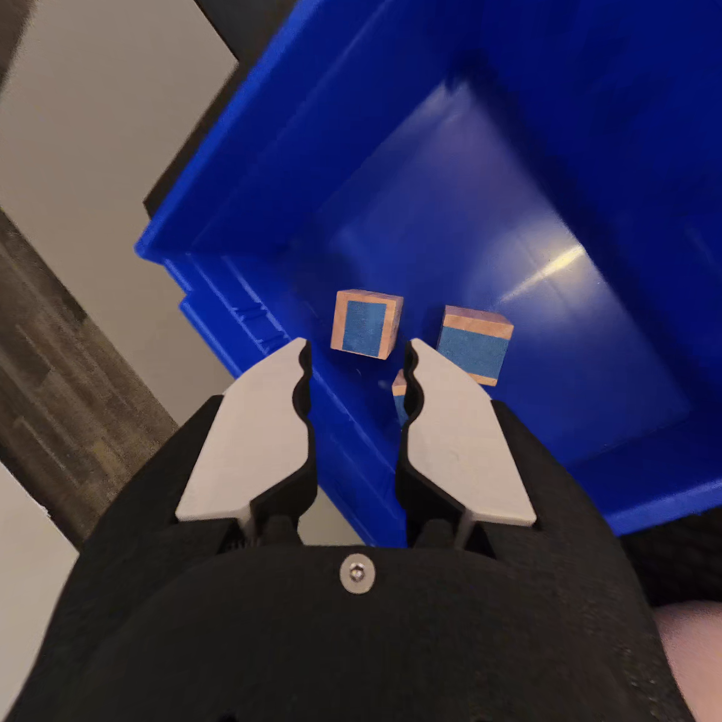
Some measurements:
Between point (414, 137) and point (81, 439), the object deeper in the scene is point (81, 439).
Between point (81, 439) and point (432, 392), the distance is 2.100 m.
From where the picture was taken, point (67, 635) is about 0.045 m away.
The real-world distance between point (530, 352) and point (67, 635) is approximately 0.235 m.
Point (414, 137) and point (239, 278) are 0.144 m apart.
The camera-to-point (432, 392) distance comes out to 0.096 m.
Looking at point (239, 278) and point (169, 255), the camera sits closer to point (169, 255).
